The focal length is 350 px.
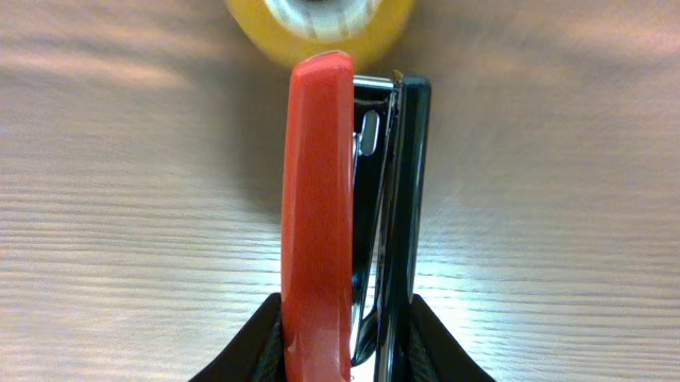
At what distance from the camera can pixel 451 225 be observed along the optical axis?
13.2cm

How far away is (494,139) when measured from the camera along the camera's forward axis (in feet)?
0.408

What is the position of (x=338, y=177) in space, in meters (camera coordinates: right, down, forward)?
(-0.001, -0.003, 0.067)

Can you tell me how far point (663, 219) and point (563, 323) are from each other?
0.054 metres

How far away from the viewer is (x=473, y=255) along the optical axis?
0.442ft

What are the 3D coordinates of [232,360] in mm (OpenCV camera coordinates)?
(-20, 30, 61)

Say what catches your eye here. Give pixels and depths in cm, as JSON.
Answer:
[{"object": "stapler", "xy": [318, 191], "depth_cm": 6.7}]

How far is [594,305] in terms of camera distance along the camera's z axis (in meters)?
0.138

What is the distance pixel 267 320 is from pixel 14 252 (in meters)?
0.135

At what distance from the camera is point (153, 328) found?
14.7 centimetres

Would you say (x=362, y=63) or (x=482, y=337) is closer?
(x=362, y=63)

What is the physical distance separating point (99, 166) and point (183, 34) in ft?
0.197

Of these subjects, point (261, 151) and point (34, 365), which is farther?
point (34, 365)

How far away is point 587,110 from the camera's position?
121mm

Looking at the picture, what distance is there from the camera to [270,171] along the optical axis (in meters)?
0.130

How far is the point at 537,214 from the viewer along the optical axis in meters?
0.130

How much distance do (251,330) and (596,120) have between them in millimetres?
132
